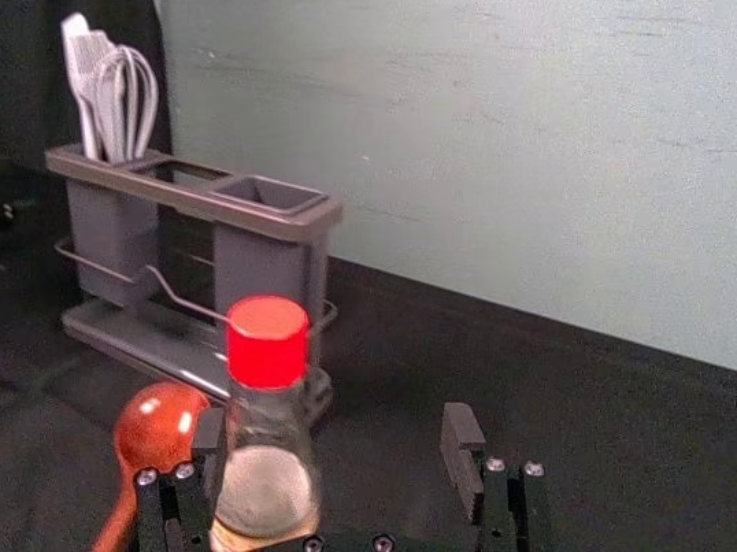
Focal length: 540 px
Question: Measured side to side, is the red cap near (266, 332) larger than 1 cm?
Answer: Yes

Question: Estimate the distance from the camera to the bottle near (266, 507). In centimeters, please.
Answer: 19.7 cm

Question: Along the viewing direction, how far away is the red cap near (266, 332) (centimeters)?
Answer: 18.5 cm

